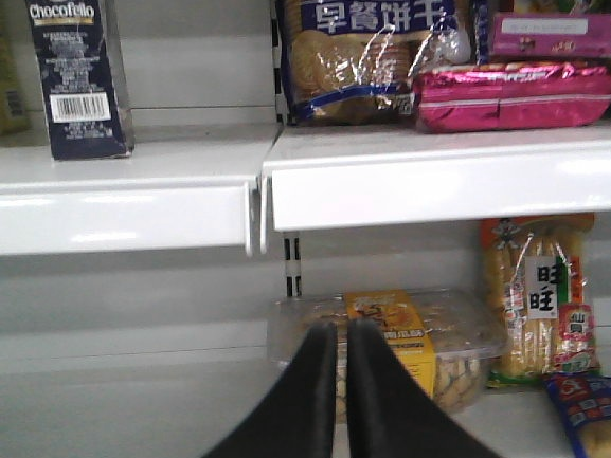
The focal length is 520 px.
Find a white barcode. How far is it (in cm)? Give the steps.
Location: (74, 107)
Opposite edges: (79, 94), (81, 121)
Size in pixels = sqrt((81 - 79)^2 + (121 - 94)^2) = 27 px
Real size: about 1.5 cm
Depth = focal length * real size / size in pixels = 520 * 1.5 / 27 = 28.9 cm
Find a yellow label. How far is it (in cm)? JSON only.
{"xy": [392, 309], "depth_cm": 57.3}
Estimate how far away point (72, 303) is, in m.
0.633
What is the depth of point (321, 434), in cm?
7.3
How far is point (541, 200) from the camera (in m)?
0.238
